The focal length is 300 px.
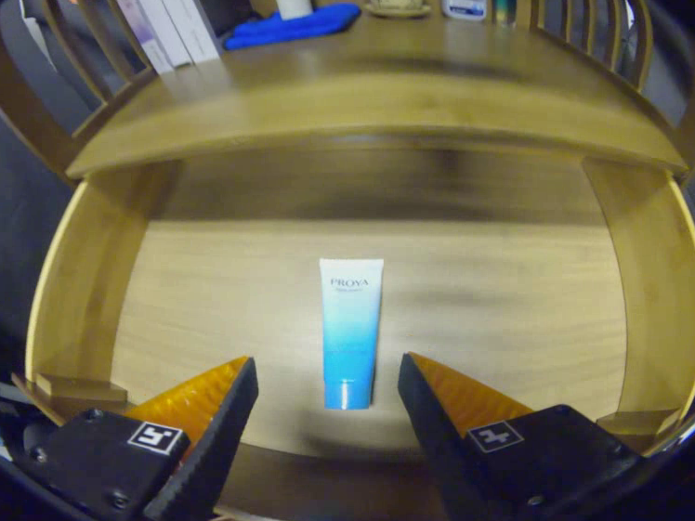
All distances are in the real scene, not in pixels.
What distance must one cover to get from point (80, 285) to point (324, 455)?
0.833 feet

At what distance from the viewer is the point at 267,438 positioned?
0.18 metres

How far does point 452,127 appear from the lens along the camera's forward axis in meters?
0.13

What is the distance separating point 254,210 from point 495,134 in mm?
211

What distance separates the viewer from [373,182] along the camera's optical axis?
0.26 meters

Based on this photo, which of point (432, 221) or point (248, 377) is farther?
point (432, 221)

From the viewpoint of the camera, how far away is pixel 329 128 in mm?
139

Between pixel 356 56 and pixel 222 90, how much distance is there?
0.356 ft

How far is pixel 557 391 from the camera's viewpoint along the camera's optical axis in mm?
162

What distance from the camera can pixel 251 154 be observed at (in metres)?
0.29

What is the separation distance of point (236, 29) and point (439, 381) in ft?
1.37

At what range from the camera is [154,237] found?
0.861 feet

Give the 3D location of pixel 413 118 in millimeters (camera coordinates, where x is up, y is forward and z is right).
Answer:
(83, 135, 35)

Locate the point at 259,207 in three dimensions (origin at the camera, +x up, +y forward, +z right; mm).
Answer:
(55, 260, -80)

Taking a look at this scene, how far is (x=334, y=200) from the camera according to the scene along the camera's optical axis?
0.25m

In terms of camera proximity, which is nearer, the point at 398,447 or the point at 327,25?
the point at 398,447
